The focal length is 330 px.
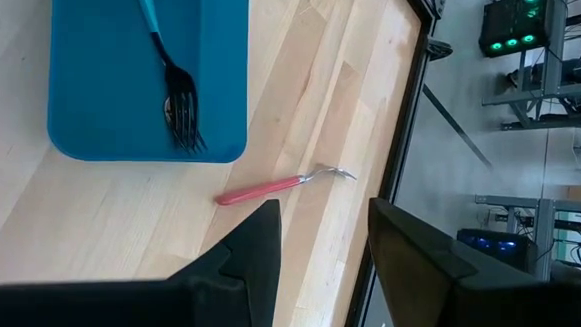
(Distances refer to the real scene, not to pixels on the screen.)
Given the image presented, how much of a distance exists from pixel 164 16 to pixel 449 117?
2671mm

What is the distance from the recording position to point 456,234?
8.635 ft

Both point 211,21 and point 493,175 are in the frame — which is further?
point 493,175

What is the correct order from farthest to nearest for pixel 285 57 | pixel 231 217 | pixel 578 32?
pixel 578 32
pixel 285 57
pixel 231 217

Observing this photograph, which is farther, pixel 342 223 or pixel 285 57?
pixel 342 223

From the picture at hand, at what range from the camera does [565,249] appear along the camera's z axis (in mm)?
2822

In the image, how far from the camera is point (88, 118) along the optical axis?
24.0 cm

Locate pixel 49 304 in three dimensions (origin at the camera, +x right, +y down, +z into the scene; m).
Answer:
(-0.026, 0.015, 0.034)

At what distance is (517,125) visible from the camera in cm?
346.7

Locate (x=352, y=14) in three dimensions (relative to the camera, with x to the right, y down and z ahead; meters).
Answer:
(0.085, -0.205, 0.443)

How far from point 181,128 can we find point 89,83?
0.074 m

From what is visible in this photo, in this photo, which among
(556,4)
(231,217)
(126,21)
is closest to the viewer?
(126,21)

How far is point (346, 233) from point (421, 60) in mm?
318

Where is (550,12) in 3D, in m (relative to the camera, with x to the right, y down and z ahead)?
(2.268, -1.316, 2.792)

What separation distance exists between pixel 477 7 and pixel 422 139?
1.702 meters

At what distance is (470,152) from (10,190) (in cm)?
318.0

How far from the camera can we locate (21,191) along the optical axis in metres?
0.215

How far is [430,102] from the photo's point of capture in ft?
7.706

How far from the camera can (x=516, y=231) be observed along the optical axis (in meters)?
2.909

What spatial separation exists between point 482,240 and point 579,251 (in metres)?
0.975

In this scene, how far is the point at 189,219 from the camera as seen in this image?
291 millimetres

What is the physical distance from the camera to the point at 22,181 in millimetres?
215

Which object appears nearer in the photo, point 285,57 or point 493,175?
point 285,57
